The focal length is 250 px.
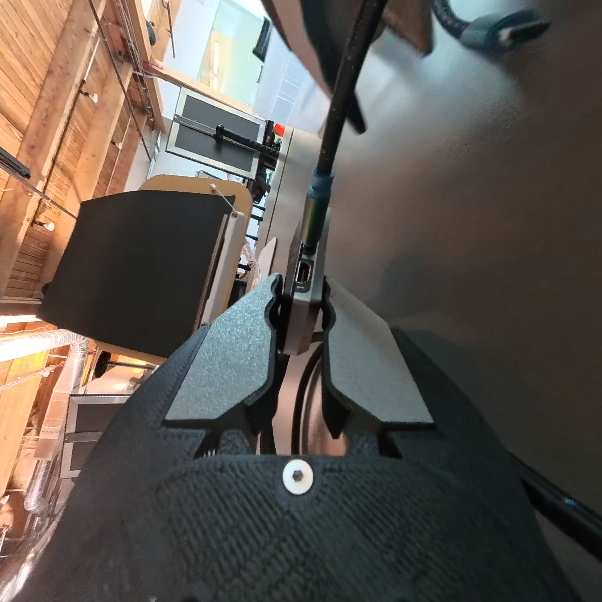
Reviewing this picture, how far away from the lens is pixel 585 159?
7.9cm

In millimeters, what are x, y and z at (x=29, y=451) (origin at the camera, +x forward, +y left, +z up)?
(4497, 4832, -2688)

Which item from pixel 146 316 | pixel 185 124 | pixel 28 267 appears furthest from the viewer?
pixel 28 267

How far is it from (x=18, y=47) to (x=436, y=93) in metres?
5.080

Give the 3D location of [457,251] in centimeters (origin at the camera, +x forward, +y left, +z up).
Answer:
(11.4, -7.0, 2.2)

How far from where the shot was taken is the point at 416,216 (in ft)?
0.474

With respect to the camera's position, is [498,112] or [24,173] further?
[24,173]

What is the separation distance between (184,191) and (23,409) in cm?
589.9

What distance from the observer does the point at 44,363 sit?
4.188 meters

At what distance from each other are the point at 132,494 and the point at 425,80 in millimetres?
249

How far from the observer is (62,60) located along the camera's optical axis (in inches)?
133.44

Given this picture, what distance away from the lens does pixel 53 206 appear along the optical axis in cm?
408.3

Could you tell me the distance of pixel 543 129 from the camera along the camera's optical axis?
0.304 ft

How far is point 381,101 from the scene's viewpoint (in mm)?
221

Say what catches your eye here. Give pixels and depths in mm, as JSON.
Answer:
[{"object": "switch", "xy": [298, 322], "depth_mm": 112}]

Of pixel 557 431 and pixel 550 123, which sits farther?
pixel 550 123

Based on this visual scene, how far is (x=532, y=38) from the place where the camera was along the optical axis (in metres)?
0.105

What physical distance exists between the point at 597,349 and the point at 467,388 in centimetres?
3.8
